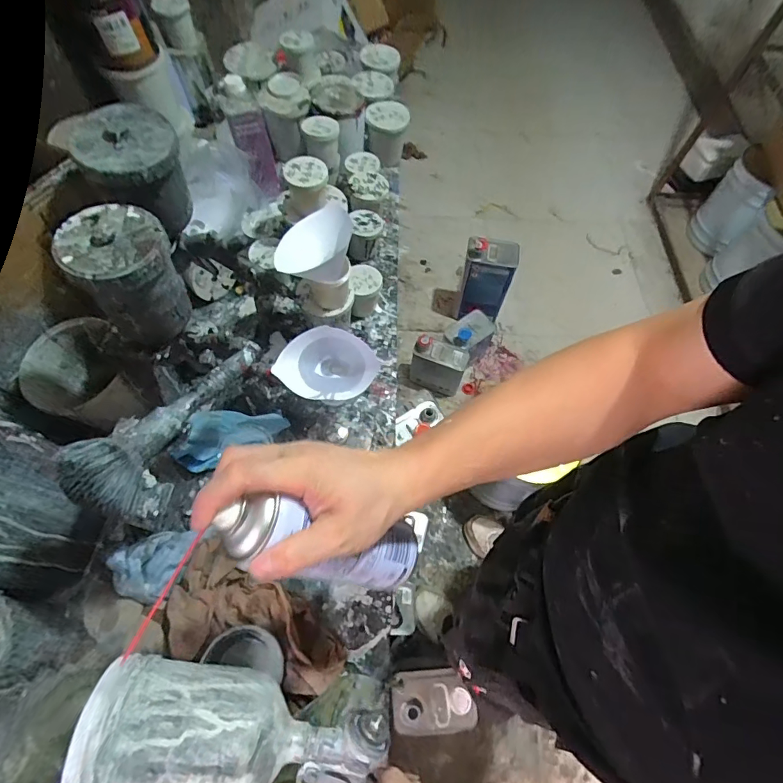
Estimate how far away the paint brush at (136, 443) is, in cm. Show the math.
Edge pixels: (56, 467), (259, 352)
Real size parallel to the image plane: about 24.7 cm
Apparent size = sqrt((259 - 56)^2 + (467 - 352)^2) = 233 px
Focal length: about 450 px
Depth = focal length * real size / apparent size = 450 * 24.7 / 233 = 47.7 cm
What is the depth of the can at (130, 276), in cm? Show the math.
Edge pixels: (74, 214), (184, 329)
Real size parallel to the image plane: about 17.1 cm
Apparent size = sqrt((184 - 74)^2 + (329 - 214)^2) = 159 px
Depth = focal length * real size / apparent size = 450 * 17.1 / 159 = 48.4 cm
